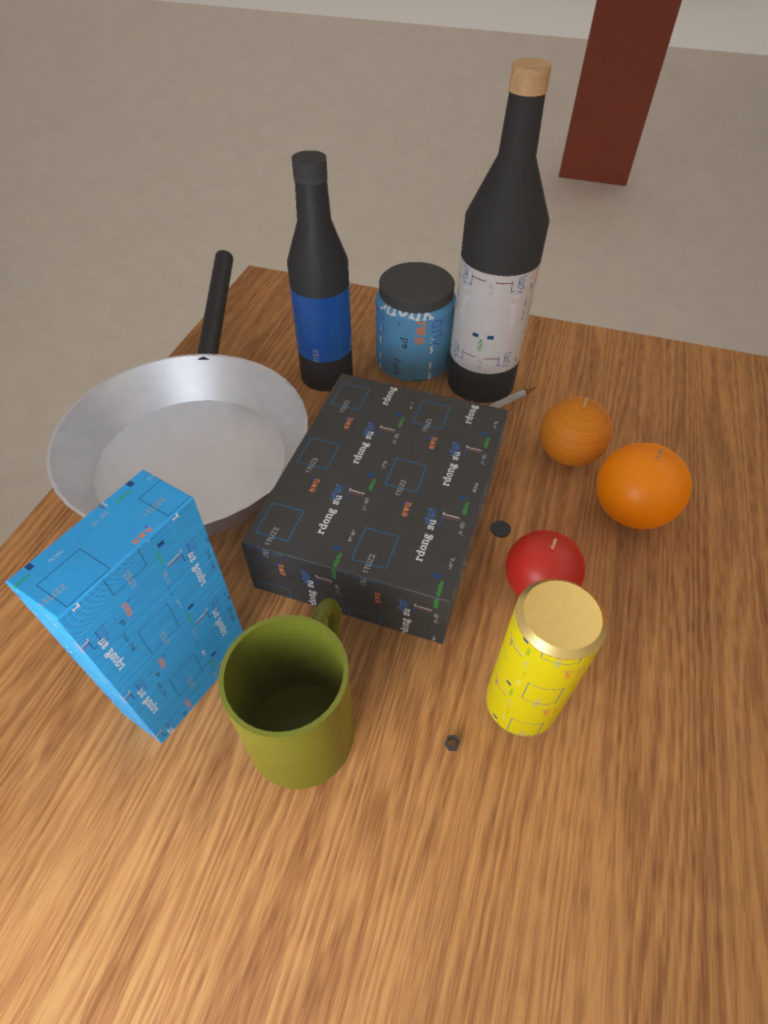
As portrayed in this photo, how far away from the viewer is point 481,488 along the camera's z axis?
1.637 ft

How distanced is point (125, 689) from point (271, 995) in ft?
0.633

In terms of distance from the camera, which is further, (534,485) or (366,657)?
(534,485)

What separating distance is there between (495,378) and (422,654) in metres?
0.316

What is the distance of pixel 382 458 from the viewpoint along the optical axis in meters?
0.520

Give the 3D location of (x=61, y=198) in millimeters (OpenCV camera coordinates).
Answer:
(-1255, -1220, 2346)

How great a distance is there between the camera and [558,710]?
405 millimetres

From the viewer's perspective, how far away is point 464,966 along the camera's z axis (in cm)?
35.3

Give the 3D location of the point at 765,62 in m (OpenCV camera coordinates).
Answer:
(2.212, -2.606, 3.495)

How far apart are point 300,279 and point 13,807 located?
485 millimetres

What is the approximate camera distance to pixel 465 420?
0.551m

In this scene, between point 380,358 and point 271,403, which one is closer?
point 271,403

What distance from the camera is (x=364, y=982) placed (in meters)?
0.348

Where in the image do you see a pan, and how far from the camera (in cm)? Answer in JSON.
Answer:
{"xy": [183, 427], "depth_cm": 63.3}

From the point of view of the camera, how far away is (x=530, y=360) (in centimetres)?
71.5

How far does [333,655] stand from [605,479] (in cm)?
29.5

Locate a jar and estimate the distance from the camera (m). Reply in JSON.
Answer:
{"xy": [414, 321], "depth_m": 0.621}

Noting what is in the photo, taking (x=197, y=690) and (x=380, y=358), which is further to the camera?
(x=380, y=358)

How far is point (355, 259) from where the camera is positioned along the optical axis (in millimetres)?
2067
